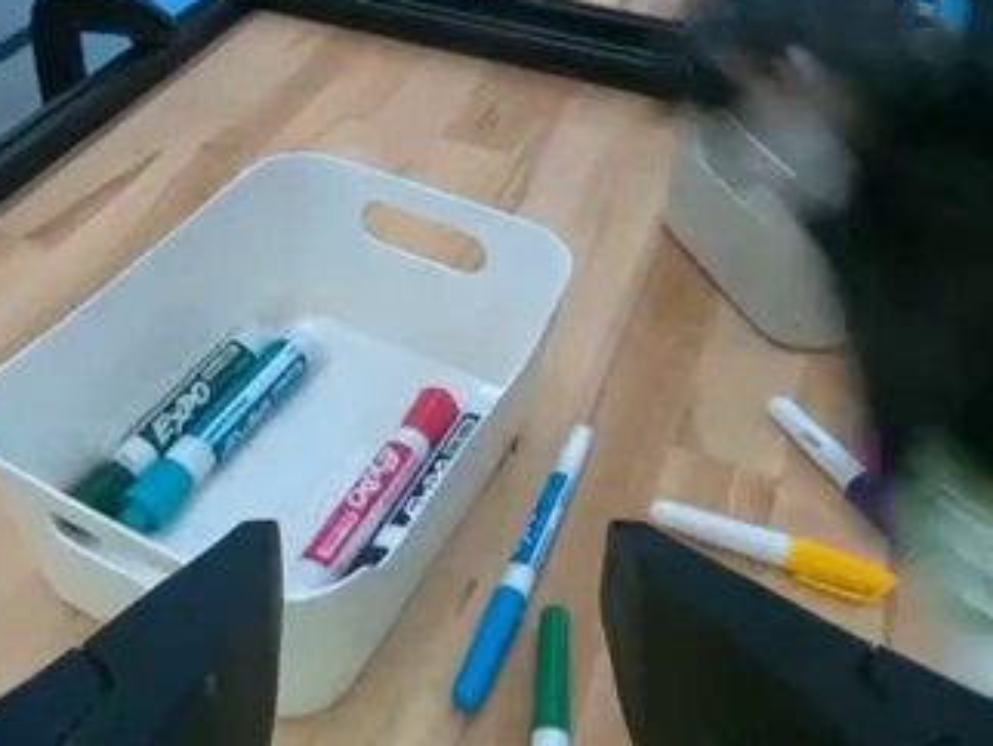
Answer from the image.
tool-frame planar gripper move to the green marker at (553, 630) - 2.2 inches to the right, then 5.4 inches down.
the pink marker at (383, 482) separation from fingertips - 10.5 inches.
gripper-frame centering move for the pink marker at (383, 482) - 0.1 inches to the left, then 4.0 inches down.
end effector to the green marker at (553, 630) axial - 7.9 inches.
